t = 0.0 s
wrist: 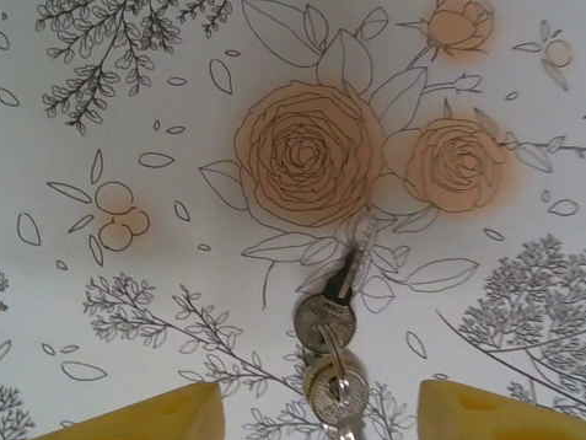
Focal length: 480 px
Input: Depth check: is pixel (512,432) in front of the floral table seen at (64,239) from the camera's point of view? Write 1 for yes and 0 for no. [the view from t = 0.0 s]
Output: 1
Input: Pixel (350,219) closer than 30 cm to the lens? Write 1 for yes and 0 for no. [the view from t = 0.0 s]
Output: 1
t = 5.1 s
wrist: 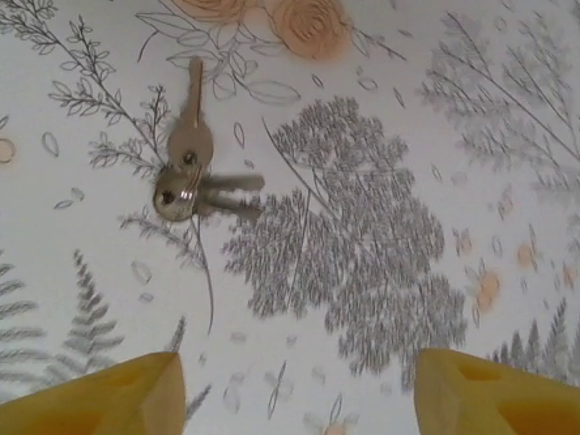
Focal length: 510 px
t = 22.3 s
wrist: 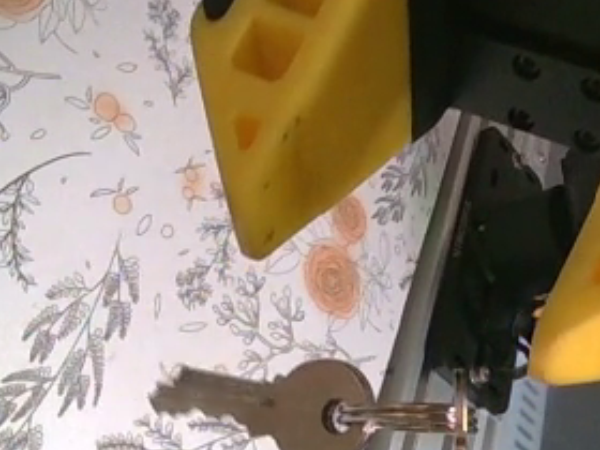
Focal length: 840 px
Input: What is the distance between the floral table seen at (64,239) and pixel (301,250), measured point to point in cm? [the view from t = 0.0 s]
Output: 6.1 cm.
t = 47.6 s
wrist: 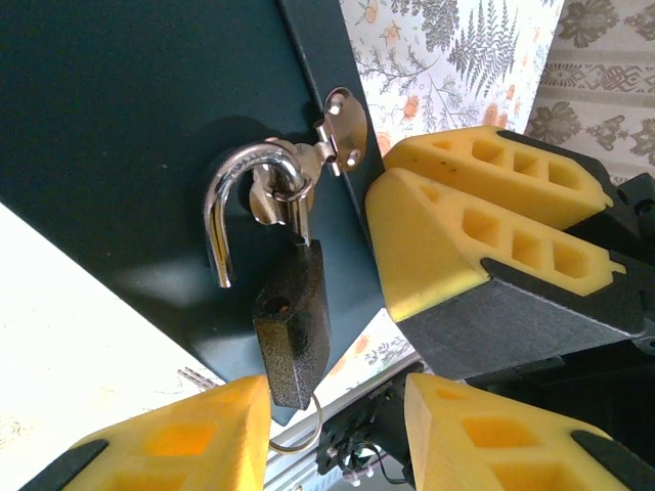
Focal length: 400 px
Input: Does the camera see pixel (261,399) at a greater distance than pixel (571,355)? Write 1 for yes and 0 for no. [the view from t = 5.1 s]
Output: 0
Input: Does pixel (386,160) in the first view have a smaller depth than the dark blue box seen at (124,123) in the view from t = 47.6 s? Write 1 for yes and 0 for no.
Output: 0
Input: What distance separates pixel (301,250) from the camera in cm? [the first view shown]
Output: 12.9 cm.
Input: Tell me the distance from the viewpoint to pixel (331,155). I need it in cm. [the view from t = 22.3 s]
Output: 14.7 cm.
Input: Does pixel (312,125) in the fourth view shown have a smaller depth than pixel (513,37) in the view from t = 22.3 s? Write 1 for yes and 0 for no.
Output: 1
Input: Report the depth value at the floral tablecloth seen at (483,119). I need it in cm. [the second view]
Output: 22.5 cm.
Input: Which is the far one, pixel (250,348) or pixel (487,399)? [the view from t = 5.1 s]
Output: Pixel (250,348).
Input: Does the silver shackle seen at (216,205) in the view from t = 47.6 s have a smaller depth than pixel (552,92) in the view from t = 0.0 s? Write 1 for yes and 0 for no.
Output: 1
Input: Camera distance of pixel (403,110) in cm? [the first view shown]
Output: 13.1 cm.
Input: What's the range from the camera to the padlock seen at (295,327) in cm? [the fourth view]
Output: 9.0 cm.
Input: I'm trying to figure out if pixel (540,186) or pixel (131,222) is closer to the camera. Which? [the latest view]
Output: Pixel (131,222).
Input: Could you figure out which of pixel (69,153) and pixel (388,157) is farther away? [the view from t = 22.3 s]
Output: Pixel (69,153).
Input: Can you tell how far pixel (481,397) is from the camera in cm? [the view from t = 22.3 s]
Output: 47.8 cm.
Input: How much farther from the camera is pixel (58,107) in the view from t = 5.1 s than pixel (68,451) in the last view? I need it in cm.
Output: 10.1 cm.
